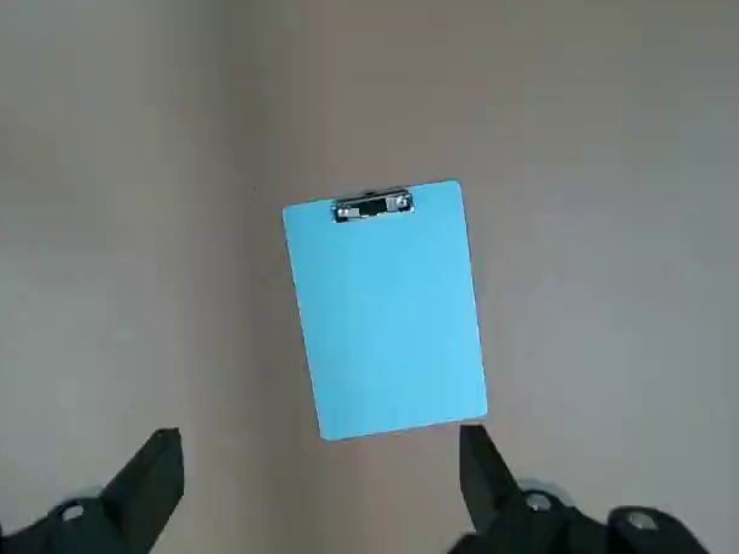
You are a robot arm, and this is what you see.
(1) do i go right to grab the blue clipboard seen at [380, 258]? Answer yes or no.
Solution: Yes.
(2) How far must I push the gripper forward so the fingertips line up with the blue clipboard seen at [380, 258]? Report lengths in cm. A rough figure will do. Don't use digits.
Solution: Forty-four centimetres.
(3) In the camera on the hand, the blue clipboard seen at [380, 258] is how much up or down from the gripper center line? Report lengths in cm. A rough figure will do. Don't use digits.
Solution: One centimetre up.
